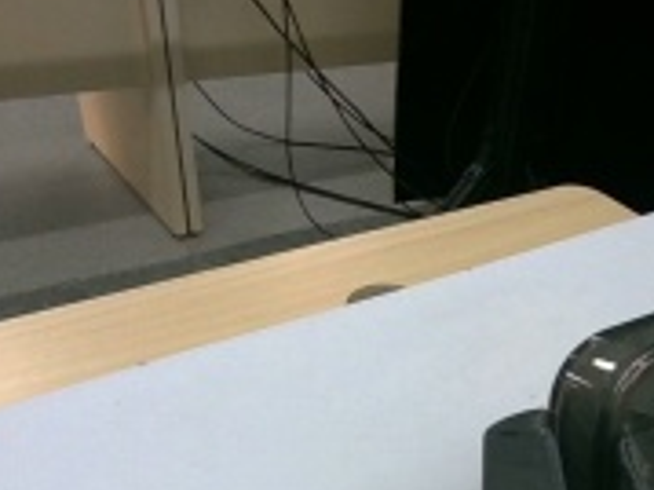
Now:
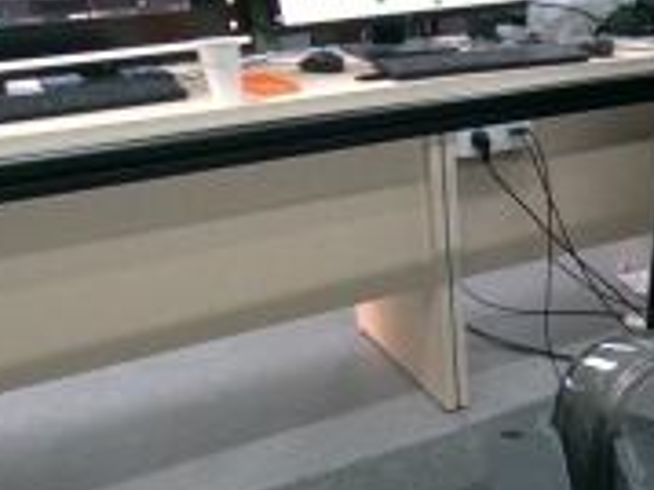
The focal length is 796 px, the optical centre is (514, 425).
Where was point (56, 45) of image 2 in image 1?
out of view
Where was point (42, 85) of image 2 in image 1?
out of view
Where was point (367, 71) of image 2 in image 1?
out of view
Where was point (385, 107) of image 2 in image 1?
out of view
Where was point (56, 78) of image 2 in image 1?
out of view
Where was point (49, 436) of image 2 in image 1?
out of view
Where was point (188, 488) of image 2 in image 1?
out of view
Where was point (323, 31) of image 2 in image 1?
out of view
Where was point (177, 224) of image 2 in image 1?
out of view
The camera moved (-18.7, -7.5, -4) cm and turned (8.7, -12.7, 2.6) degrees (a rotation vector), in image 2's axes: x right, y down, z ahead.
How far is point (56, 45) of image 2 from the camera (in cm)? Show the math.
In image 1: out of view, so can't triangulate
Depth by eye ≈ 152.1 cm
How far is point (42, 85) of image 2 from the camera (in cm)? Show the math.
In image 1: out of view, so can't triangulate
Depth by eye ≈ 153.4 cm
